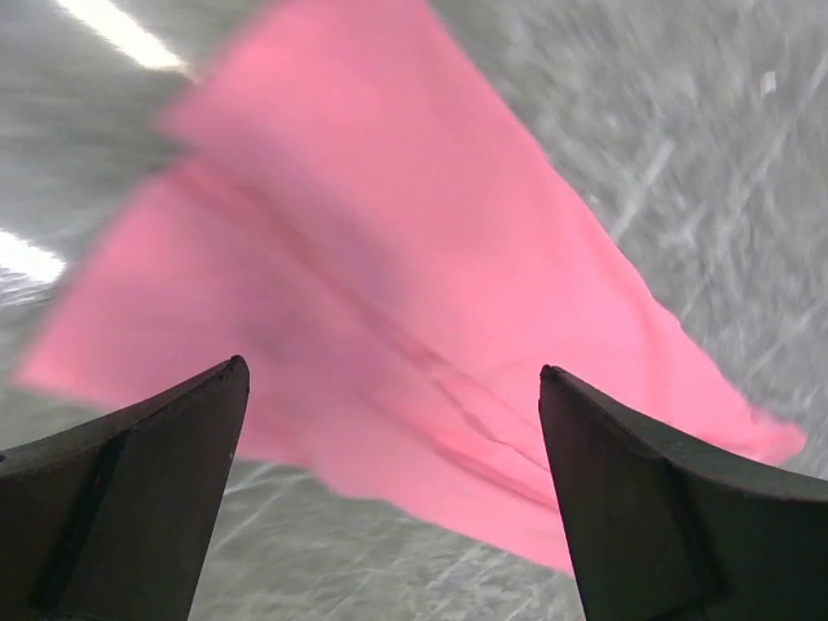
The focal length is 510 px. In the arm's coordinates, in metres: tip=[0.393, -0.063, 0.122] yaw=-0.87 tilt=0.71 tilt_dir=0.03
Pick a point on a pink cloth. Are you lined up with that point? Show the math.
Pink cloth: at (366, 233)
Spot straight below the gripper: (294, 281)
Error right in the picture ≈ 0.037 m
Error up in the picture ≈ 0.020 m
Picture right, in the arm's axes = (cos(yaw), sin(yaw)) = (cos(-0.87), sin(-0.87)) = (0.645, -0.764)
Picture up, in the arm's axes = (-sin(yaw), cos(yaw)) = (0.764, 0.645)
Move = error right × picture right + error up × picture up = 0.037 × (0.645, -0.764) + 0.020 × (0.764, 0.645) = (0.039, -0.015) m
Target = tip + move = (0.393, -0.063) + (0.039, -0.015) = (0.432, -0.078) m
Distance to move = √(0.039² + (-0.015)²) = 0.042 m
Lined up (within 0.02 m)? 0.042 ≥ 0.02, so no
